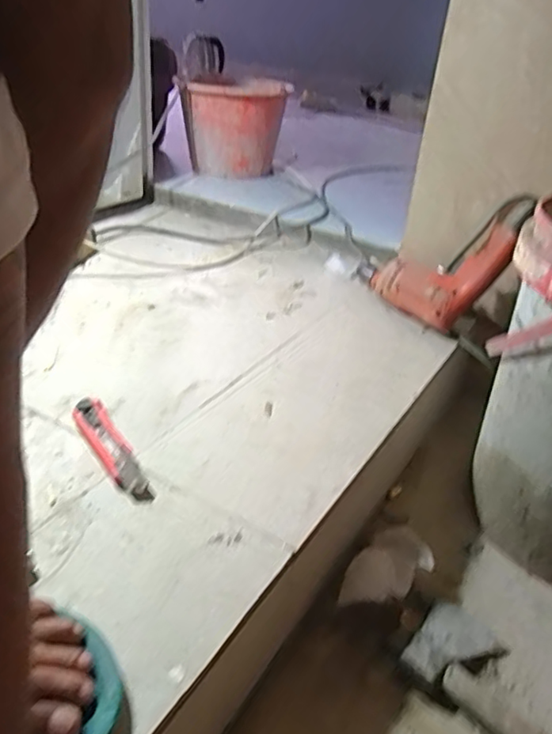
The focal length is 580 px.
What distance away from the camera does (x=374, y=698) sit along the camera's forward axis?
1.729 ft

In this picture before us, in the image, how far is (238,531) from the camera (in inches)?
20.46

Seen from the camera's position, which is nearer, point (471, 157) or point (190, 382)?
point (190, 382)

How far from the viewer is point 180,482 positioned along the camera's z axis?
57.0 cm

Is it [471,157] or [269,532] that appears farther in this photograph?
[471,157]

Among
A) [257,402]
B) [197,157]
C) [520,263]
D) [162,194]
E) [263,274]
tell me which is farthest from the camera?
[197,157]

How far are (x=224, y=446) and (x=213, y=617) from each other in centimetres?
20.0

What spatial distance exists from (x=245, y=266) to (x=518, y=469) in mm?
600

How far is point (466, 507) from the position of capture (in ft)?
2.387

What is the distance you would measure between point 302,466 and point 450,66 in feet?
1.993

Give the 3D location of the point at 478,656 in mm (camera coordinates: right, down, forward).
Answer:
(194, 278, 556)

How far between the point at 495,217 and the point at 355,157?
3.520ft

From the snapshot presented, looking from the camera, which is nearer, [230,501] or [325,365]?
[230,501]

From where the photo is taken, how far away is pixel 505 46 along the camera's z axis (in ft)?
2.545

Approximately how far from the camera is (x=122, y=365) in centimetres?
73.7

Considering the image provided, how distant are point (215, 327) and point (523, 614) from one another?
0.528 metres

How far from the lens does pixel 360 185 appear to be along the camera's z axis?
1.510m

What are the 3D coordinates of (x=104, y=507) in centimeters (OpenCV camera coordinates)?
(-15.6, 12.8, 52.7)

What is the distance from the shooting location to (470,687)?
0.523m

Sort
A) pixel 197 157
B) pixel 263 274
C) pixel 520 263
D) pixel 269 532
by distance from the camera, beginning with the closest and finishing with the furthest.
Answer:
pixel 269 532 < pixel 520 263 < pixel 263 274 < pixel 197 157

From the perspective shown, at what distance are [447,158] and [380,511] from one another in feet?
1.718

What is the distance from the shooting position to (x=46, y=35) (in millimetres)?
242

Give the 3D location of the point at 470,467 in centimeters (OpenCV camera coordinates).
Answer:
(24.7, 12.8, 73.6)
